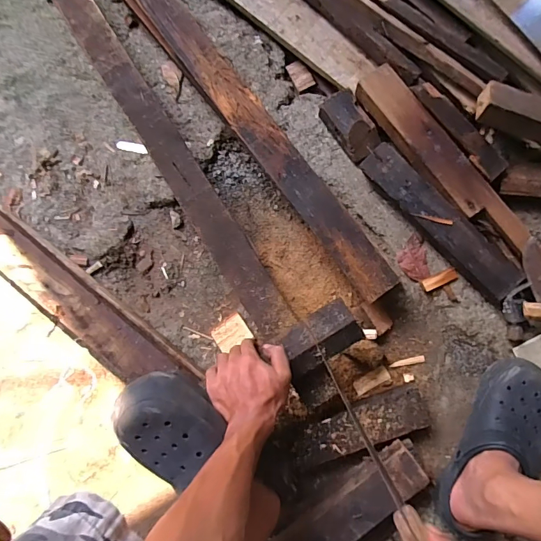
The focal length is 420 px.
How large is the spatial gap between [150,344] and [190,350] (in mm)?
102

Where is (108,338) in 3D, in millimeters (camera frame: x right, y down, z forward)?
(-249, 105, 668)

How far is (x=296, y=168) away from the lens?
2.154 feet

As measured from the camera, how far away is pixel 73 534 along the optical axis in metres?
0.341

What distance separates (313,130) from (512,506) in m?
0.636

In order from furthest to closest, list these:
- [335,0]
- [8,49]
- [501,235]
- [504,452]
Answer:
[8,49] > [335,0] > [501,235] > [504,452]

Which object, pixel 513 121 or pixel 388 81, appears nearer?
pixel 513 121

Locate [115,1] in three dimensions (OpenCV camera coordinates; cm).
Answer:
(-29.8, -51.9, 84.2)

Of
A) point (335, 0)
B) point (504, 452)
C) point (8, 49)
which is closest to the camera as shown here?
point (504, 452)

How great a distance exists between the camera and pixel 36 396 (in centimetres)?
76.3

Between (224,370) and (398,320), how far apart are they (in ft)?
1.025

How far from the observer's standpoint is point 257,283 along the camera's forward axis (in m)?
0.646

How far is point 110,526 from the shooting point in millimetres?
361

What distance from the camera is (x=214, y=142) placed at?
784 mm

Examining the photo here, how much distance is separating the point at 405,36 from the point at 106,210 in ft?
1.966

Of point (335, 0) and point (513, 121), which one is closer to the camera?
point (513, 121)

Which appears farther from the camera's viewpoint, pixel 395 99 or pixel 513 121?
pixel 395 99

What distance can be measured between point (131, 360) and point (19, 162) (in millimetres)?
452

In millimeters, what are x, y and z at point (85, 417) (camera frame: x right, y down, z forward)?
(-318, 254, 744)

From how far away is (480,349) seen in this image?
685 mm

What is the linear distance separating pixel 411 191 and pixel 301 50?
0.320m

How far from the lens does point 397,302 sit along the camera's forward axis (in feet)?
2.299

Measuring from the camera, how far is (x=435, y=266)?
696mm
